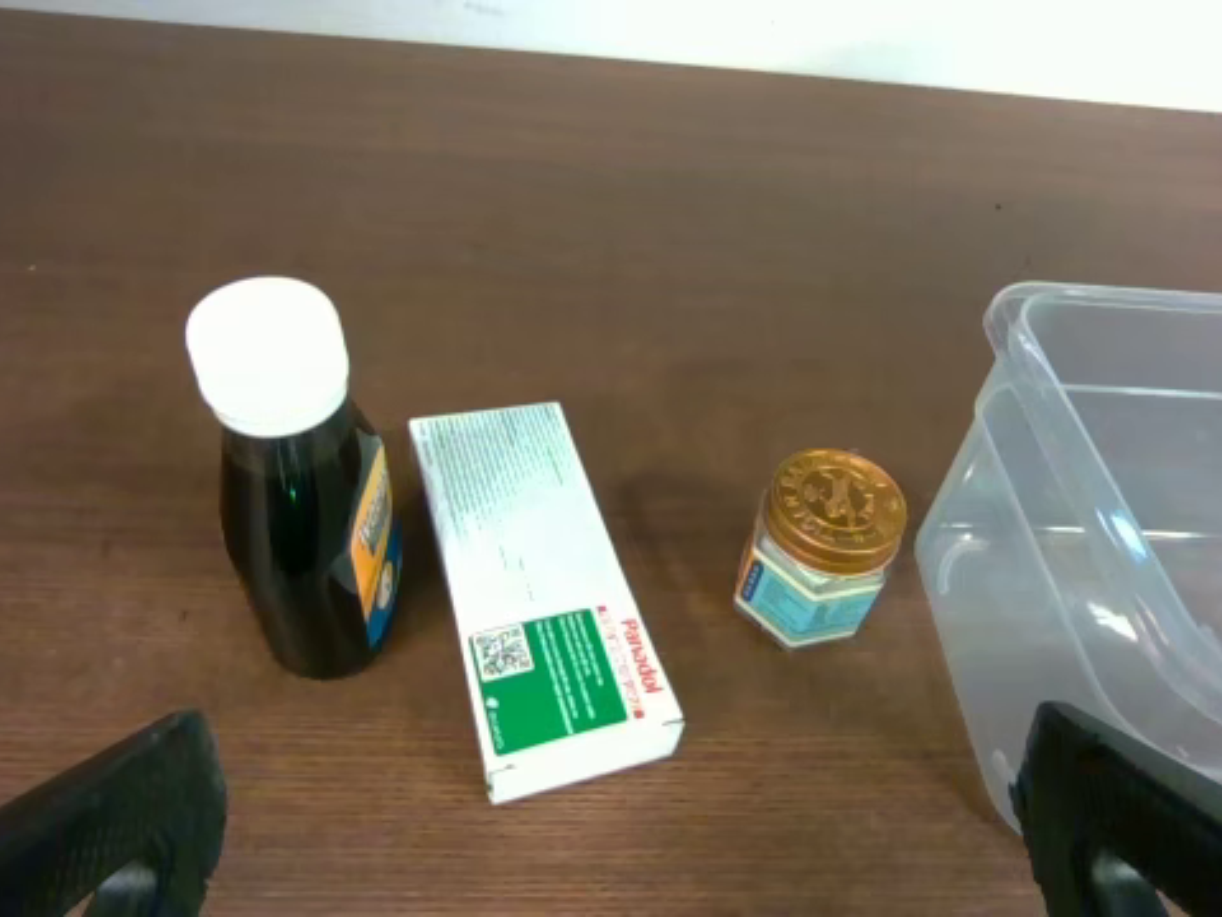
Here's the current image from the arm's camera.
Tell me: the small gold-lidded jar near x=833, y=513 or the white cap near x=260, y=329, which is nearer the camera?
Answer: I'd say the white cap.
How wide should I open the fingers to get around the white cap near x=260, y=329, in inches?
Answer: 1.2 in, roughly.
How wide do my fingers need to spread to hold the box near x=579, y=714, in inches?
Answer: Somewhere near 1.8 in.
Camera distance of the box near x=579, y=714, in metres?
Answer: Its depth is about 0.207 m.
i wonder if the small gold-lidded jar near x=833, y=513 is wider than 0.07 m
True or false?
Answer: false
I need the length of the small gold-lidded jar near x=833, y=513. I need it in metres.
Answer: Roughly 0.061 m.
